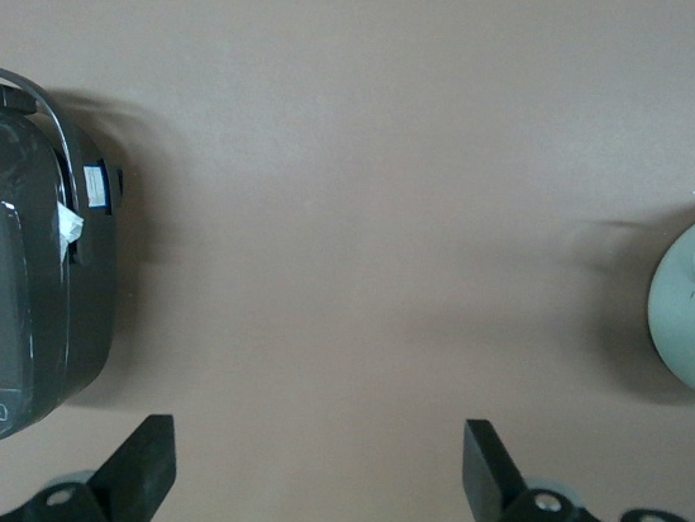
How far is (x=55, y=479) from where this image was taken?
69.9 cm

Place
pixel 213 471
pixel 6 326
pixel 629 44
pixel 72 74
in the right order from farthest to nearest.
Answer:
pixel 213 471
pixel 72 74
pixel 629 44
pixel 6 326

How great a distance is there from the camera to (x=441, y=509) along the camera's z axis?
67.5 cm

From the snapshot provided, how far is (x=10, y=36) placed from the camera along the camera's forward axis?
608 millimetres

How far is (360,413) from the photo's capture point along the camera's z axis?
2.166ft

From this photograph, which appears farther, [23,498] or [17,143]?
[23,498]

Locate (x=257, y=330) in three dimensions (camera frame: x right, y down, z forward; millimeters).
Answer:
(-119, 91, 650)

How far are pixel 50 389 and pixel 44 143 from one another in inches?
9.82

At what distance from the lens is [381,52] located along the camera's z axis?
588mm

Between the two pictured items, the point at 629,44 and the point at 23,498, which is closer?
the point at 629,44

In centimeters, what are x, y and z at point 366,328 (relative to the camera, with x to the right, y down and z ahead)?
(2.5, 8.8, 64.0)

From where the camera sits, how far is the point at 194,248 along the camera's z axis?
63.8cm

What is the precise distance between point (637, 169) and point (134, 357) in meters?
0.691

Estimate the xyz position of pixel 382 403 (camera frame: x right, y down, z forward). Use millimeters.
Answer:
(47, 190, 656)

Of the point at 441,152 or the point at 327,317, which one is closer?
the point at 441,152

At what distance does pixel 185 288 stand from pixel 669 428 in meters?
0.664

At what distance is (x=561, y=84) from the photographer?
0.581 m

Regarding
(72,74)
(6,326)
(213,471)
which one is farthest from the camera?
(213,471)

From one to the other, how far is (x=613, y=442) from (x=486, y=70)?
0.510 m

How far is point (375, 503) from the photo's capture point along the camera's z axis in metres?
0.679

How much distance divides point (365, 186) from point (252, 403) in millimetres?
328

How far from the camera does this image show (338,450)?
67.0cm

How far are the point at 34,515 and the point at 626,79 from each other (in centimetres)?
67.5
